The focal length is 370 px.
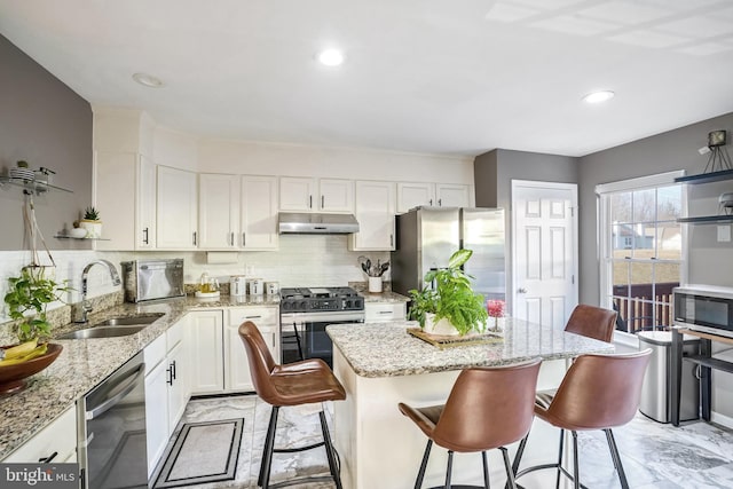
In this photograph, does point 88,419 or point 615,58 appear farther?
point 615,58

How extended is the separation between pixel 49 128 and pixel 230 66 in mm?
1235

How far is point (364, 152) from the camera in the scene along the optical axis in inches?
162

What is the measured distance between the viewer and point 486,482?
1.51 metres

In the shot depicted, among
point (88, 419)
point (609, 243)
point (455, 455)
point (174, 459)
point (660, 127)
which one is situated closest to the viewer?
point (88, 419)

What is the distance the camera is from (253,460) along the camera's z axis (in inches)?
95.1

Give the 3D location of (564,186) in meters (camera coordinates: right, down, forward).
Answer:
(2.34, -0.69, 4.33)

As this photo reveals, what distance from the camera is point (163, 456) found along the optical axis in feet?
8.03

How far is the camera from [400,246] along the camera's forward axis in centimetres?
415

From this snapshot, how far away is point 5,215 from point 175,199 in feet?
5.10

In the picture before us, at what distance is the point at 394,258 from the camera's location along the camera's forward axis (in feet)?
14.2

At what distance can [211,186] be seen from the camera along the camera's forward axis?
371cm

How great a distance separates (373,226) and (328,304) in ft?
3.56

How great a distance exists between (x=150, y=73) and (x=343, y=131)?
162 cm

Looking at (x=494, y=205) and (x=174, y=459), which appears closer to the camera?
(x=174, y=459)

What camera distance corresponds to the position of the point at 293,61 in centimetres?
219

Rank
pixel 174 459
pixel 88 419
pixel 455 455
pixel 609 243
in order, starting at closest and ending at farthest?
1. pixel 88 419
2. pixel 455 455
3. pixel 174 459
4. pixel 609 243

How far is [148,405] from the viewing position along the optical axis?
2129 millimetres

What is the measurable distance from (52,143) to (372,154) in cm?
279

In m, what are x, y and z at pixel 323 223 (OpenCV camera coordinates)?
(-0.44, -0.21, 3.75)

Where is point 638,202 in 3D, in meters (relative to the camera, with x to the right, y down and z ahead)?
(2.85, -0.44, 3.83)

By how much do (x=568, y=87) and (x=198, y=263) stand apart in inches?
147

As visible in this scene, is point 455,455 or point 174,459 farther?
point 174,459
